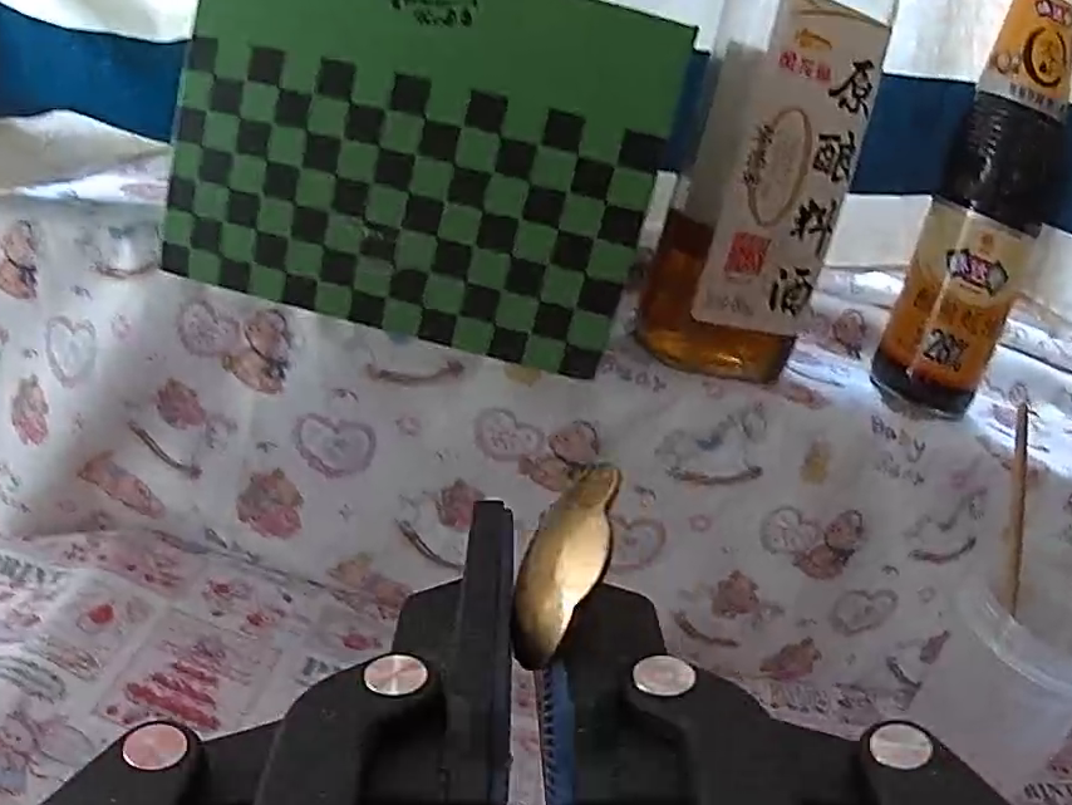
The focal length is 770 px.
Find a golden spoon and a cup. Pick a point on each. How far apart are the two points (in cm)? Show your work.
Golden spoon: pixel (569, 564), depth ≈ 9.4 cm
Cup: pixel (1007, 691), depth ≈ 24.9 cm
Difference in the image plane ≈ 23.5 cm
Depth difference = 24.9 - 9.4 = 15.5 cm
Distance = √(difference in the image plane² + depth difference²) = √(23.5² + 15.5²) = 28.2 cm
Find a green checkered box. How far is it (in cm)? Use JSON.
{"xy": [419, 177], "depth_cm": 26.0}
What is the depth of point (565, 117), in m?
0.250
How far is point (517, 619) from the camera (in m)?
0.092
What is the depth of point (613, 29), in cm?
23.8
